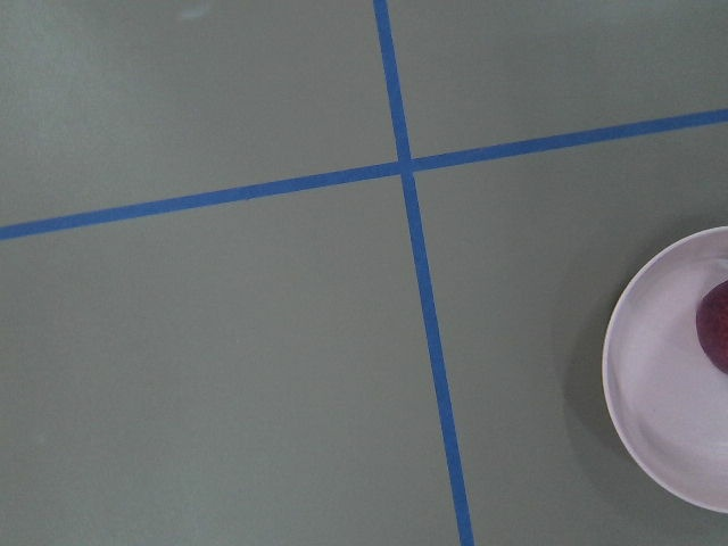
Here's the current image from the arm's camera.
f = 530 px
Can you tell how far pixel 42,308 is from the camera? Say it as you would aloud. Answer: Forty centimetres
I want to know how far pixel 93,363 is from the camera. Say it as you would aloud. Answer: Forty centimetres
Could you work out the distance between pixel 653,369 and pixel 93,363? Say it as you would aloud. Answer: Forty-two centimetres
